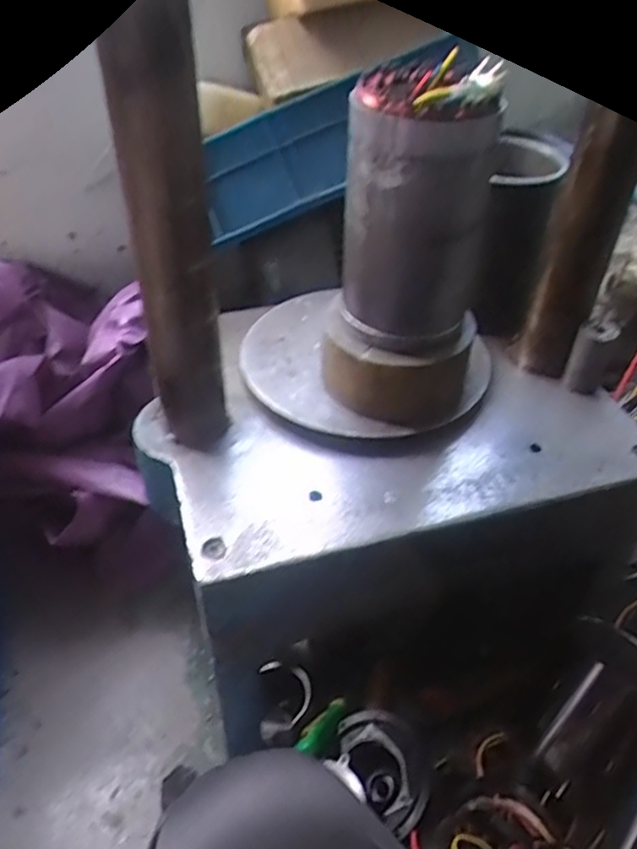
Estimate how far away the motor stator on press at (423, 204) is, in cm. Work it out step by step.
Opposite edges: (427, 61), (415, 353)
Real size ≈ 25.4 cm
Size in pixels = √((427 − 415)² + (353 − 61)²) = 292 px
Focal length ≈ 660 px
Distance = focal length × real size ÷ size in pixels = 660 × 25.4 ÷ 292 = 57.4 cm
